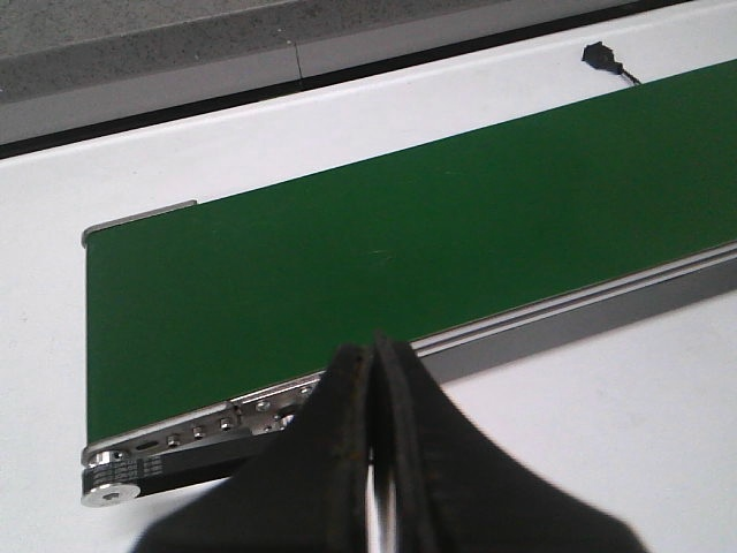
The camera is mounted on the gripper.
Input: dist the surface at 433,90 to the surface at 189,44?
Output: 22.9cm.
Input: the depth at the surface at 89,472?
Output: 28.6cm.
Input: how far away is the surface at 714,368 from the camera in this shot
Output: 36.8cm.
Input: How far is the surface at 261,508 from me, looking through this camera?
Output: 6.1cm.
Input: Need depth of the surface at 189,44 from the camera.
Output: 50.0cm.
Input: When you look at this photo, can you tell me which of the two, the surface at 521,198 or the surface at 38,60, is positioned farther away from the camera that took it?
Output: The surface at 38,60.
